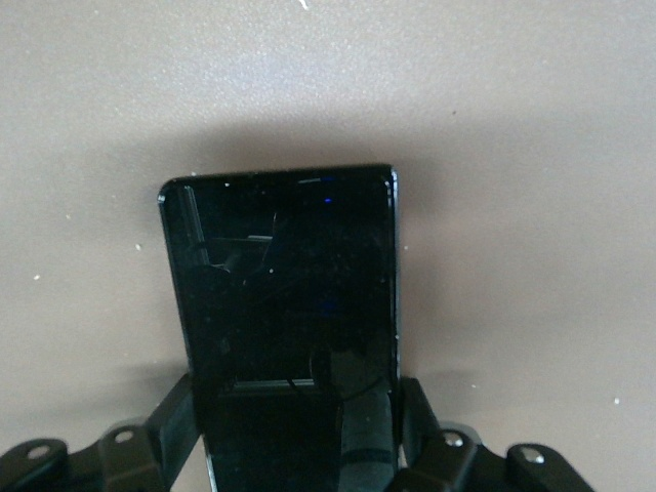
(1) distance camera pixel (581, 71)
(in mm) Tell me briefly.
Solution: The camera sees pixel (581, 71) at a depth of 117 mm.
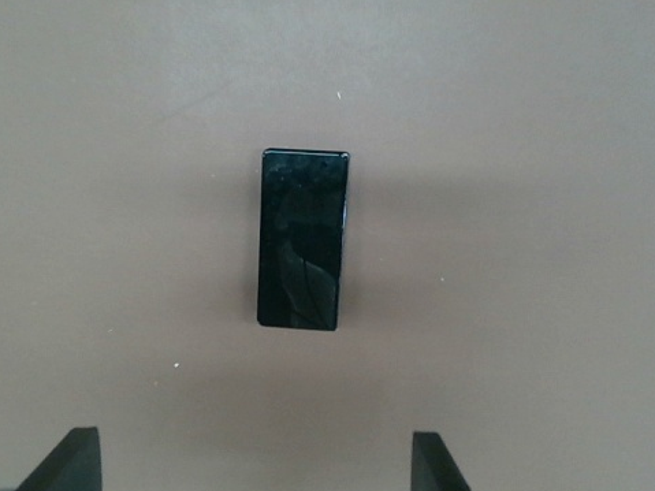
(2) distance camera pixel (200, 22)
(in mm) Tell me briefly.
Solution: The camera sees pixel (200, 22) at a depth of 413 mm.
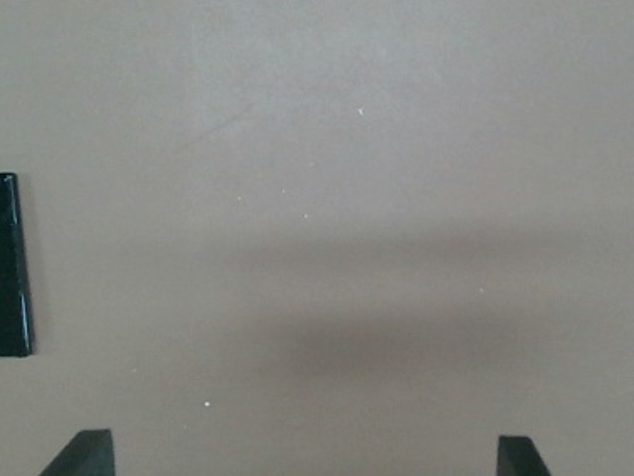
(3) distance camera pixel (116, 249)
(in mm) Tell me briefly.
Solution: The camera sees pixel (116, 249) at a depth of 562 mm.
